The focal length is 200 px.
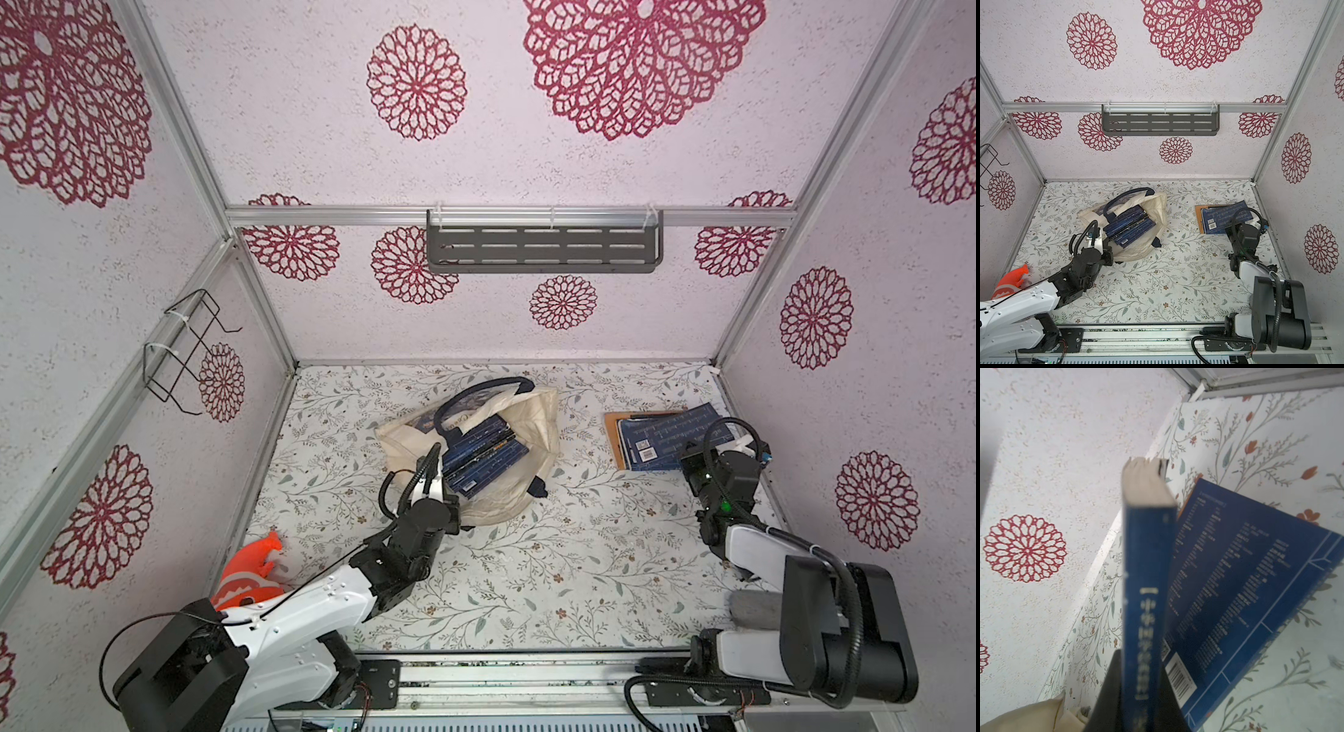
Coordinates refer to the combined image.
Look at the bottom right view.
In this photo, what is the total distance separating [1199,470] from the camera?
0.302 metres

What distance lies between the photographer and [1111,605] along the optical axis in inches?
15.91

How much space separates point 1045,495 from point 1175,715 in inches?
17.82

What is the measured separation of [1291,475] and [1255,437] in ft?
0.228

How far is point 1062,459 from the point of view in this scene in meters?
0.388

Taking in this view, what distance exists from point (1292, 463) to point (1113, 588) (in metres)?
0.339

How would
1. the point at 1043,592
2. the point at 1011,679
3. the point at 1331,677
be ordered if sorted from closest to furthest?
the point at 1331,677 → the point at 1043,592 → the point at 1011,679

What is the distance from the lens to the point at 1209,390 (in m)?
0.380

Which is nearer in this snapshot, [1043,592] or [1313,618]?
[1313,618]

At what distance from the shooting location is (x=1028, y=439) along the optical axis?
0.348 meters

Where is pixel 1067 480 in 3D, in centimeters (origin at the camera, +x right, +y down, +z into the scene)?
(-20.3, -14.0, 41.0)

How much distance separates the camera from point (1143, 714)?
0.066 meters

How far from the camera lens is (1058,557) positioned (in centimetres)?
48.2

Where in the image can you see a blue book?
(1147,573)

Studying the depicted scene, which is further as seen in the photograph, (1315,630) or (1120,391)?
(1120,391)

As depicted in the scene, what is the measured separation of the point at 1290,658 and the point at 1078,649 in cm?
45.4

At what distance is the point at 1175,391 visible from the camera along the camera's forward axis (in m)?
0.423

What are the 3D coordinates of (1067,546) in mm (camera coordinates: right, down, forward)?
(-236, -9, 478)
